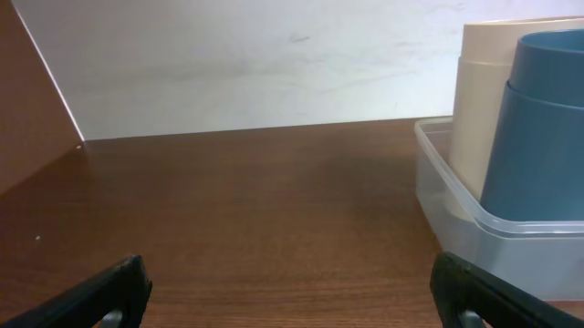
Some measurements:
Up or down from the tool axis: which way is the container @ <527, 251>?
down
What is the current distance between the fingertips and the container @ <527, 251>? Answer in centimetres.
21.8
